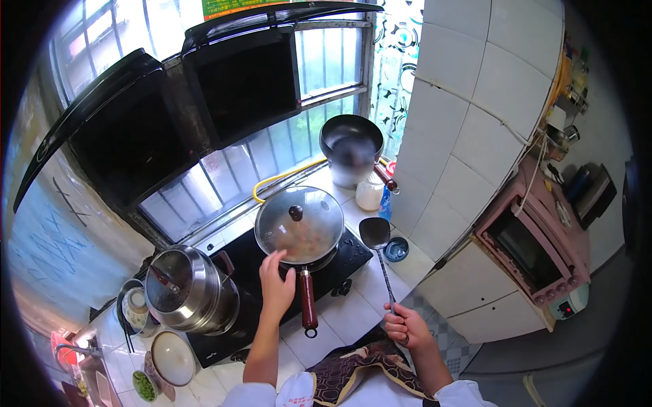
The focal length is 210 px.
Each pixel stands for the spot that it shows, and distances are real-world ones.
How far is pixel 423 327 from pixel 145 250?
3.155ft

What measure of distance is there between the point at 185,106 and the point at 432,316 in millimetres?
1617

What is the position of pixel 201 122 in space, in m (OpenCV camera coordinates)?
(-0.358, -0.257, 0.511)

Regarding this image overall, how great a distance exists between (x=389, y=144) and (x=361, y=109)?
0.22 metres

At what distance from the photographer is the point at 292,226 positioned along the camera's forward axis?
62.7 cm

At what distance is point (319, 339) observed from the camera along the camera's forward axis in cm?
54.9

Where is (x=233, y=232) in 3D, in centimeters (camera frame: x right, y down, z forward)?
(-36.5, 10.3, 81.3)

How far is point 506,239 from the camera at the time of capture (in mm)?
505

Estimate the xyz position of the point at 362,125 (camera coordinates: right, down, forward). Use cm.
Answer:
(17.7, -34.9, 82.2)

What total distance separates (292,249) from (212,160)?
251.82 inches

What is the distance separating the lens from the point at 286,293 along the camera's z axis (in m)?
0.38

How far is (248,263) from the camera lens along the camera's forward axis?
0.77m

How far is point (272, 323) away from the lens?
1.162ft

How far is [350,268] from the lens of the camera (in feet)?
2.12

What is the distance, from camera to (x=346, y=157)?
854mm

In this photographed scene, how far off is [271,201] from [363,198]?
367 millimetres

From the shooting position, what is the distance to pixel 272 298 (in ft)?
1.22

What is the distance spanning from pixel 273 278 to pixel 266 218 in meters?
0.25
